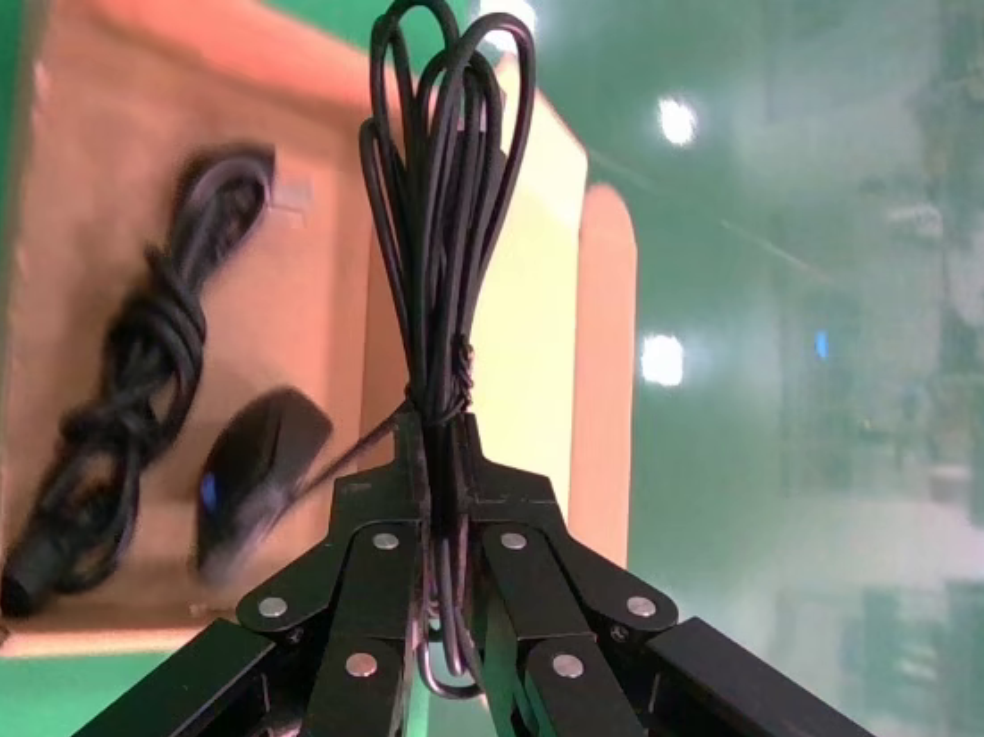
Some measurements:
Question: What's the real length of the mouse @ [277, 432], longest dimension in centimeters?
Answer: Around 8.7 centimeters.

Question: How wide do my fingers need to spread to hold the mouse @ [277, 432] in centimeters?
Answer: Around 4.2 centimeters.

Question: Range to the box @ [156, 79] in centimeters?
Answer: Around 32.8 centimeters.

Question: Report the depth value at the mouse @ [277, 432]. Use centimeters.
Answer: Around 33.9 centimeters.

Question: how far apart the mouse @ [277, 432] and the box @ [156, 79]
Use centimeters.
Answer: Around 15.8 centimeters.

